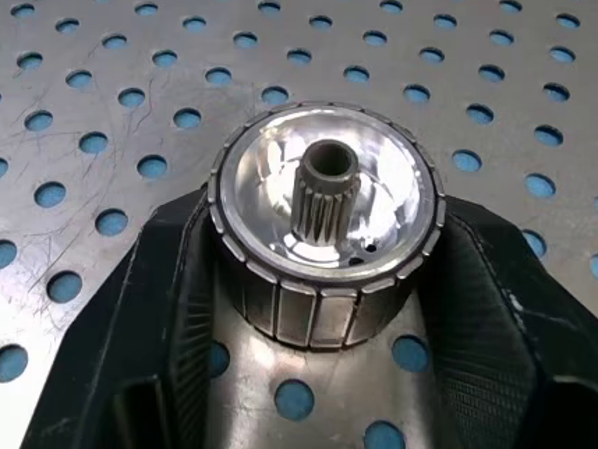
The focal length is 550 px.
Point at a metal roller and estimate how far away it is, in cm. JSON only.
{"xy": [328, 198], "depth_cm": 8.1}
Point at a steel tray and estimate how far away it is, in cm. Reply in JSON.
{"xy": [18, 24], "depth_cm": 14.7}
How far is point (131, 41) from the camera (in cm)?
14.3
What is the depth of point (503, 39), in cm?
14.6
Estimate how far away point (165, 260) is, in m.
0.082
